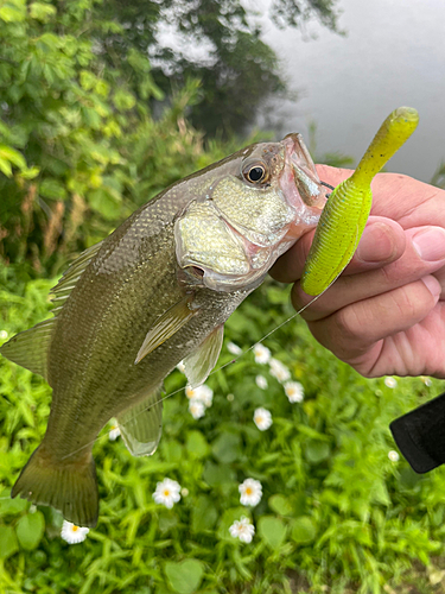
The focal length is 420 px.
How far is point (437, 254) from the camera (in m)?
0.20
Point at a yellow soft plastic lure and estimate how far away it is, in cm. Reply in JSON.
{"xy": [354, 204], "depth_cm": 14.7}
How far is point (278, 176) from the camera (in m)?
0.19
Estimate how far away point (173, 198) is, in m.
0.19
